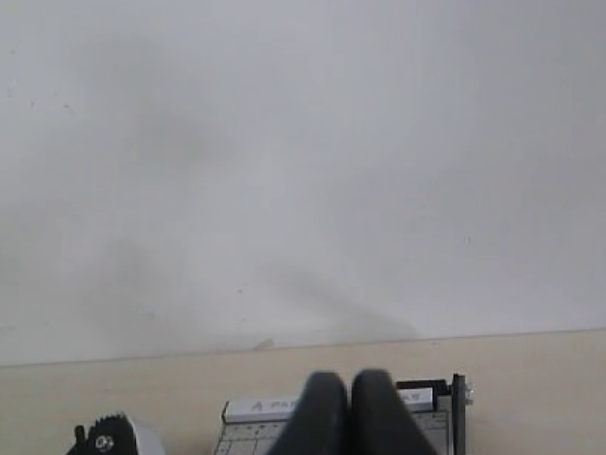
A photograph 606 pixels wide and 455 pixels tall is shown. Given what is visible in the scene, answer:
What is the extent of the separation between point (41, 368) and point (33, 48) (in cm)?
33.5

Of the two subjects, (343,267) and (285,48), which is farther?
(343,267)

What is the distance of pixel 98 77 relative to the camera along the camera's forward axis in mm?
651

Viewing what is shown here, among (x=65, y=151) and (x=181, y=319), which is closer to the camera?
(x=65, y=151)

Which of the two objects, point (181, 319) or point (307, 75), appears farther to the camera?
point (181, 319)

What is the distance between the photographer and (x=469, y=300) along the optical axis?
67.9 centimetres

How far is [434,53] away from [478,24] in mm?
40

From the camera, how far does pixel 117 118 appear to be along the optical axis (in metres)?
0.665

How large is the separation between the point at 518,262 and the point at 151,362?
37.7cm

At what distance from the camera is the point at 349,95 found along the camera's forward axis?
0.614 meters

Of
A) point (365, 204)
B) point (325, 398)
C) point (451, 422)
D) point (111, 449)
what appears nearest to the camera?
point (325, 398)

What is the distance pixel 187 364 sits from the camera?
747 millimetres

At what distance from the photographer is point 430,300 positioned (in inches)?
27.05

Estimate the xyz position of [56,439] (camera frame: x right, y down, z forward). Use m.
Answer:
(-0.217, 0.187, 0.676)

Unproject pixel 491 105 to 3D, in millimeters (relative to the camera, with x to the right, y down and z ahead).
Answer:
(154, -100, 595)

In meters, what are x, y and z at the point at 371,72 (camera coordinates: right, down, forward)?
(0.056, -0.127, 0.602)

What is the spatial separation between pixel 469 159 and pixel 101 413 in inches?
15.94

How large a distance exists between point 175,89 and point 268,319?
24.0 centimetres

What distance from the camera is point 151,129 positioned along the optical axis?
0.663 meters

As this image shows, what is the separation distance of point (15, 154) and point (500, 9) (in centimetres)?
44.9

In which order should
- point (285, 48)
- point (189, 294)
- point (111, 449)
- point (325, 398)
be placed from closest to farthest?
1. point (325, 398)
2. point (111, 449)
3. point (285, 48)
4. point (189, 294)

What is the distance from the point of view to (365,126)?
623 millimetres

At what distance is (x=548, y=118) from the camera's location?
59.1cm
